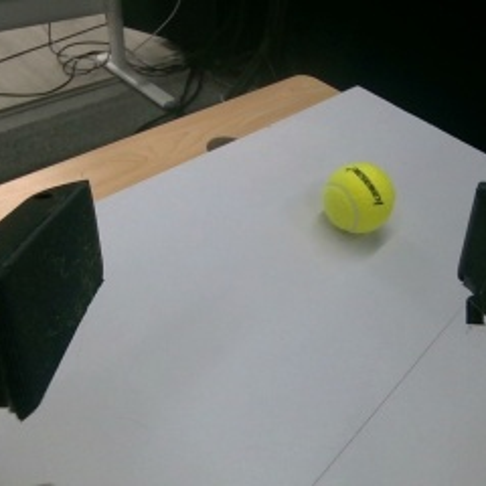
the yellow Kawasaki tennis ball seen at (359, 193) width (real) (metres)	0.063
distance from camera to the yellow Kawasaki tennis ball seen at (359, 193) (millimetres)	386
